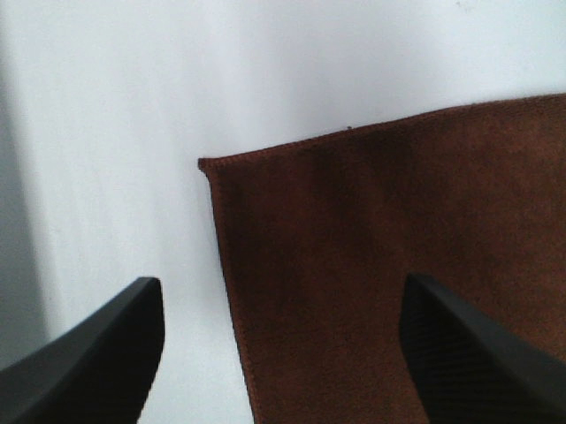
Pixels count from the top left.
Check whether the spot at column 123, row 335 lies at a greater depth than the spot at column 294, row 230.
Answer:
nope
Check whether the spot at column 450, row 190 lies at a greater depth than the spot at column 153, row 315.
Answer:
yep
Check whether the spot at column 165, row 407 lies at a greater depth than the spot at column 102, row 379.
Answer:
yep
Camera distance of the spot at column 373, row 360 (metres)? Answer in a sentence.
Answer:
The spot at column 373, row 360 has a depth from the camera of 0.20 metres.
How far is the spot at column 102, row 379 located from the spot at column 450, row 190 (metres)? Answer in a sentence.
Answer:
The vector from the spot at column 102, row 379 to the spot at column 450, row 190 has a length of 0.17 metres.
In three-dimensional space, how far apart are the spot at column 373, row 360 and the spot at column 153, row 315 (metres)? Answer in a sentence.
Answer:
A string stretched from the spot at column 373, row 360 to the spot at column 153, row 315 would measure 0.12 metres.
